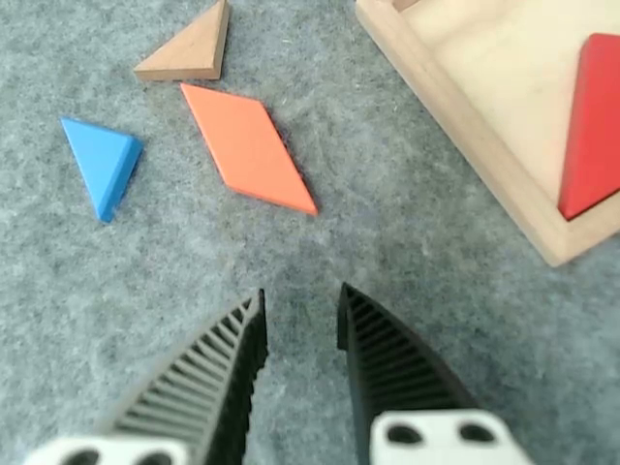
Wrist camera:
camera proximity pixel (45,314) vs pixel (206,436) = Pixel (206,436)
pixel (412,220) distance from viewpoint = 16.2 cm
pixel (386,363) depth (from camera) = 9.6 cm
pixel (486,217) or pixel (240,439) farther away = Pixel (486,217)
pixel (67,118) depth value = 18.1 cm
